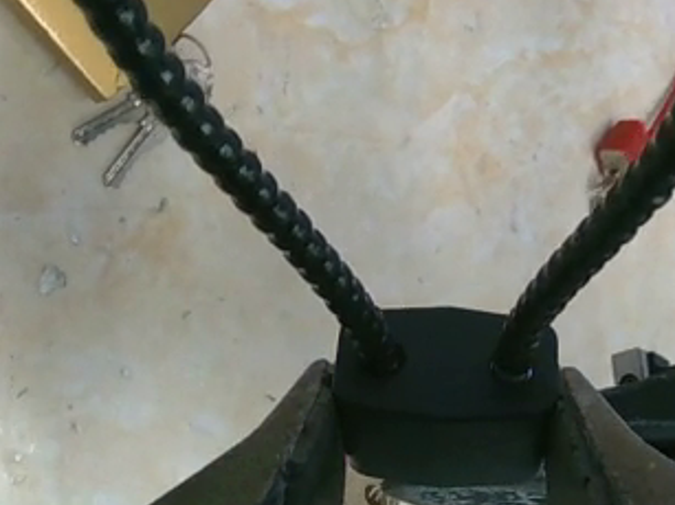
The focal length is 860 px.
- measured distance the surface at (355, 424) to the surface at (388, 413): 0.3in.
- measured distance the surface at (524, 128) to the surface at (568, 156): 1.7in.
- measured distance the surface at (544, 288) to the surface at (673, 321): 19.2in.
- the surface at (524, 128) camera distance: 16.8in.
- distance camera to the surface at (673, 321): 21.6in.
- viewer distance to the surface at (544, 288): 4.2in.
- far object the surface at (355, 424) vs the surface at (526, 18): The surface at (526, 18).
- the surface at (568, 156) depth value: 17.9in.
